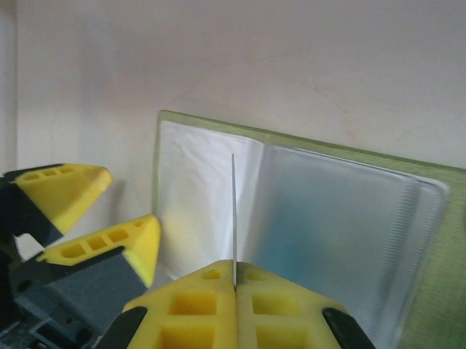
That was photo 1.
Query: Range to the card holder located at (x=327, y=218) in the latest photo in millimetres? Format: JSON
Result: {"result_mm": 126}
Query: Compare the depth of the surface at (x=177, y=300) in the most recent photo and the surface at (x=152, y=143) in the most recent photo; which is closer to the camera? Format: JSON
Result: {"result": "surface at (x=177, y=300) in the most recent photo"}
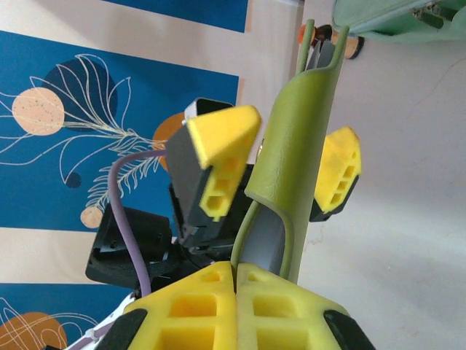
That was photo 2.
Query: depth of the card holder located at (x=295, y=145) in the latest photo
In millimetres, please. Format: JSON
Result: {"result_mm": 98}
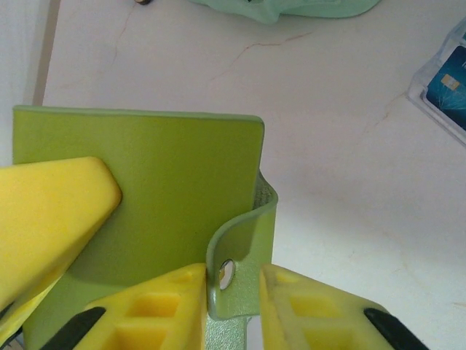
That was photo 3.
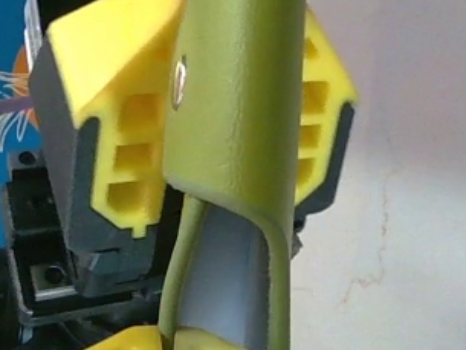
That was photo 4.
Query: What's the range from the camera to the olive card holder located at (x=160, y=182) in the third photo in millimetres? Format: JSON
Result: {"result_mm": 81}
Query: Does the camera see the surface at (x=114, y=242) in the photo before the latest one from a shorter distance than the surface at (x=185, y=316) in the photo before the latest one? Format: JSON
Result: {"result": false}
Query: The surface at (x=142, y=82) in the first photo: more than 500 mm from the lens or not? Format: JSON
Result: {"result": false}
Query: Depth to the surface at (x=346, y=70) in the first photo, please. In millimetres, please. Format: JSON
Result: {"result_mm": 120}
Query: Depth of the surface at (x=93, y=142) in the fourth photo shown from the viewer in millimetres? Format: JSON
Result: {"result_mm": 134}
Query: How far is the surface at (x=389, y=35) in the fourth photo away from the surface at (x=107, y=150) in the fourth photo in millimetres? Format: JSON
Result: {"result_mm": 430}
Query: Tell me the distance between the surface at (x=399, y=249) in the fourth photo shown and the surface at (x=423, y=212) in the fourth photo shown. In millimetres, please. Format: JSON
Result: {"result_mm": 43}
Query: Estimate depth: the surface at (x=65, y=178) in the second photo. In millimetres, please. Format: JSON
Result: {"result_mm": 647}
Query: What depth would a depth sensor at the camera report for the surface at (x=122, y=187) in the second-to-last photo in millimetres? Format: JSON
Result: {"result_mm": 82}
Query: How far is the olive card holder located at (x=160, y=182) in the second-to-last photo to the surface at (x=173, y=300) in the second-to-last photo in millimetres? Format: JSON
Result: {"result_mm": 31}
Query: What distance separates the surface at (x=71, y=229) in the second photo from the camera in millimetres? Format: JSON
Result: {"result_mm": 660}
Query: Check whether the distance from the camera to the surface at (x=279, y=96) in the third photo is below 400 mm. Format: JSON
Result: {"result": true}
